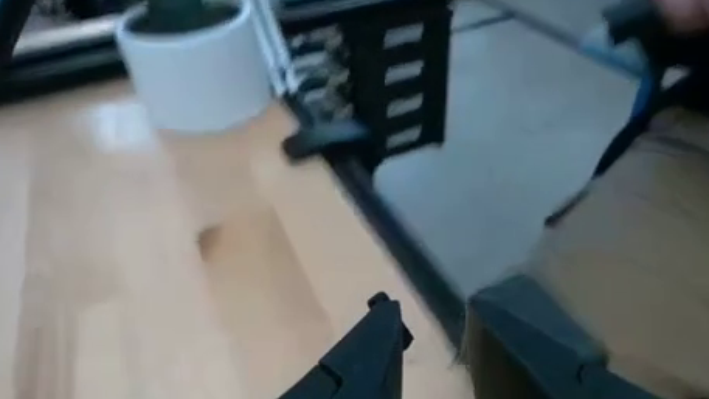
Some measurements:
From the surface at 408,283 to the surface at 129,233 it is 17.1cm.
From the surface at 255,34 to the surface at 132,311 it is 22.6cm.
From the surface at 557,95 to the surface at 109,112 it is 175.6cm.
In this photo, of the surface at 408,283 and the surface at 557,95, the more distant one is the surface at 557,95.
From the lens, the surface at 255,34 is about 38.8cm away.
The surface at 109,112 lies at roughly 42.9cm from the camera.
